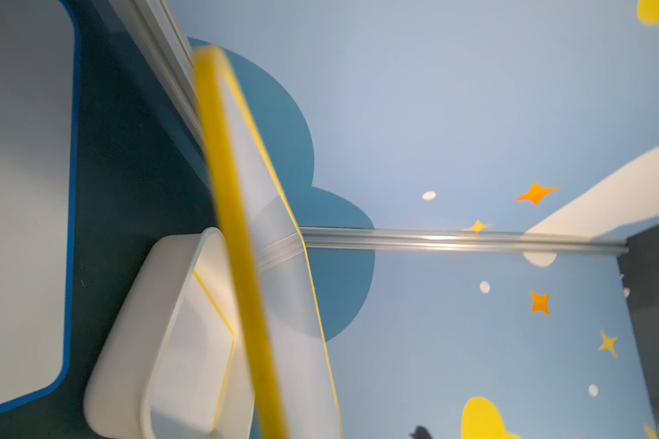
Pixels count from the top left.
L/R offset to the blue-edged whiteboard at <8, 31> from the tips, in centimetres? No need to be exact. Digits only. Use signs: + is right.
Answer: -23
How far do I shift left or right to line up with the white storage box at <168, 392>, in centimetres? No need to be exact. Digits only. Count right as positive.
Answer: -24
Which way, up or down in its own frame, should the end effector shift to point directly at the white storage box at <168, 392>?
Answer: down
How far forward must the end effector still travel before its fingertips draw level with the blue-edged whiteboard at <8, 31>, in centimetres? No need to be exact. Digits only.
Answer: 18
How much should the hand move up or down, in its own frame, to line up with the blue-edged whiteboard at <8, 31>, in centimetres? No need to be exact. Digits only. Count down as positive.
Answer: -13
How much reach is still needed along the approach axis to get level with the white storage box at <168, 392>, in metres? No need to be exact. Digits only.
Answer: 0.21
